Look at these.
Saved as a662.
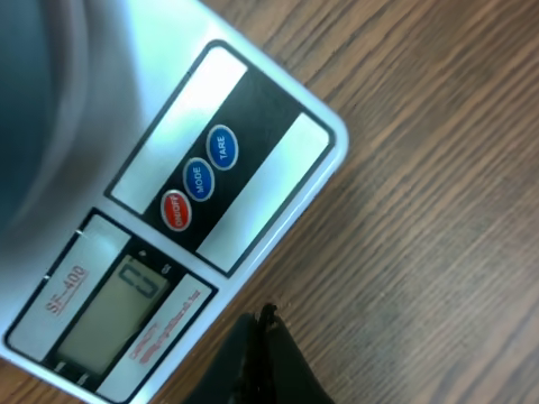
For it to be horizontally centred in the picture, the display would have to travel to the right.
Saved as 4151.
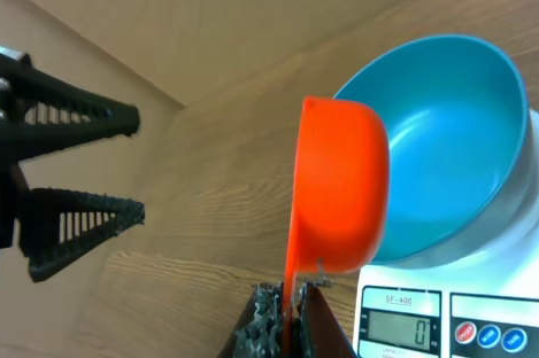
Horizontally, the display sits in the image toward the right.
